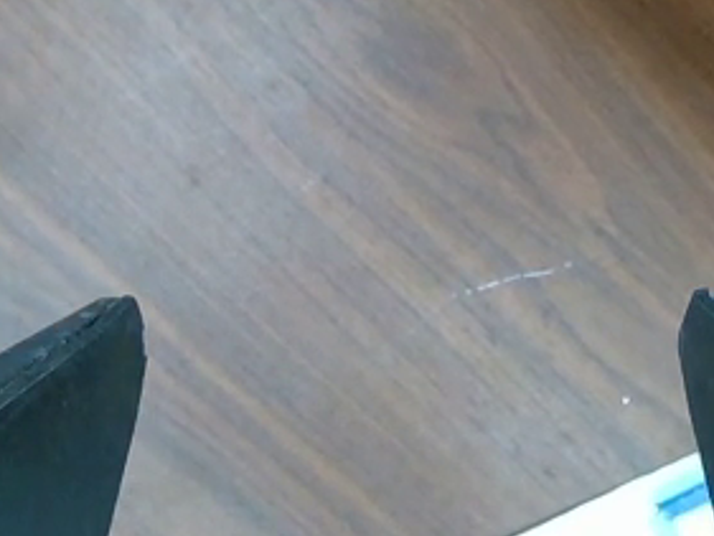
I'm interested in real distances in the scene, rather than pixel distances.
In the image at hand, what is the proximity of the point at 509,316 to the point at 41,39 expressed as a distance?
0.661 ft

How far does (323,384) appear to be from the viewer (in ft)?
1.182

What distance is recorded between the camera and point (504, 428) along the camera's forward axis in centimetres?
35.7

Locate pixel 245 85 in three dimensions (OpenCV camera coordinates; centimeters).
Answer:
(-4.1, -6.8, 37.2)

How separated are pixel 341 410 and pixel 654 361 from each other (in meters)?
0.114

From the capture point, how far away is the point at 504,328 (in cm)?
36.1

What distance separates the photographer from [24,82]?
1.225 ft

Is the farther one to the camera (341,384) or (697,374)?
(341,384)

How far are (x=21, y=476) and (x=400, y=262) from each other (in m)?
0.261

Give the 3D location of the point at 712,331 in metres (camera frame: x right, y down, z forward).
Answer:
(0.049, 0.009, 0.135)

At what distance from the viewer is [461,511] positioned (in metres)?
0.355

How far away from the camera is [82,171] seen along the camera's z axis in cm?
37.0

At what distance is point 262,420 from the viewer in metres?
0.360

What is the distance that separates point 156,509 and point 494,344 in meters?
0.131

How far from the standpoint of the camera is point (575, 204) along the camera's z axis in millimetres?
365

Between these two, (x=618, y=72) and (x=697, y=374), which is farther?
(x=618, y=72)

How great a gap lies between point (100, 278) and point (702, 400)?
0.876 feet

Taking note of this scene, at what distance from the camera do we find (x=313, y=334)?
0.362 meters

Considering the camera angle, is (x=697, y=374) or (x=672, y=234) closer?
(x=697, y=374)

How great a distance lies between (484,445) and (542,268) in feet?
0.219

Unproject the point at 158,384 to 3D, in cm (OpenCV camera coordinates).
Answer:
(-6.9, 4.1, 36.2)
